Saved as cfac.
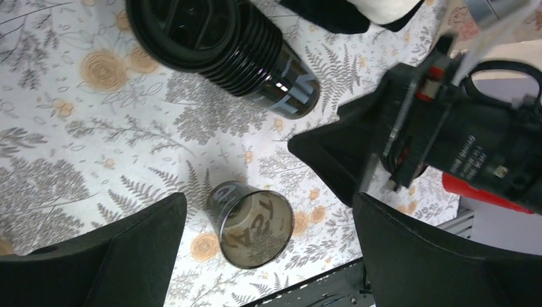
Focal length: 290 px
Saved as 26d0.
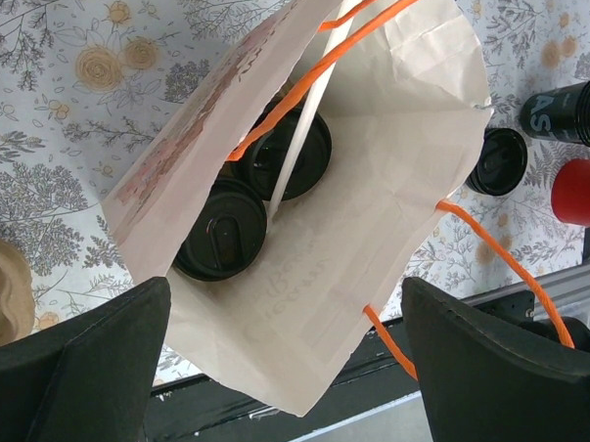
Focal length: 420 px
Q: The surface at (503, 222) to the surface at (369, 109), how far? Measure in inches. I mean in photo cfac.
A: 30.1 inches.
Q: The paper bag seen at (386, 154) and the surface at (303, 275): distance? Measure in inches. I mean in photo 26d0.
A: 4.3 inches.
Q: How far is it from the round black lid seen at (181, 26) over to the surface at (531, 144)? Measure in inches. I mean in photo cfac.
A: 9.1 inches.
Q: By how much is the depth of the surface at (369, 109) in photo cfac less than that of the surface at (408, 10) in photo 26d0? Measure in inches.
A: 2.4 inches.
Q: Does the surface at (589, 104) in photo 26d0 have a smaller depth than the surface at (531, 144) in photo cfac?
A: Nope.
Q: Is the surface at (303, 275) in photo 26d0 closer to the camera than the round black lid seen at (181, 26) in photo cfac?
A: Nope.
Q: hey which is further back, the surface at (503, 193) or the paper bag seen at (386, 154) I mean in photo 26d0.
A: The surface at (503, 193).
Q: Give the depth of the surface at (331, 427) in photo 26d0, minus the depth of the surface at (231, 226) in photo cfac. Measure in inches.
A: 9.9 inches.
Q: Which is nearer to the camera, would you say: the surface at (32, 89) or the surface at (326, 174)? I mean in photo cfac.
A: The surface at (326, 174).
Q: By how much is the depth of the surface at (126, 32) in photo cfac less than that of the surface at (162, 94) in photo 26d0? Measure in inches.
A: 5.0 inches.
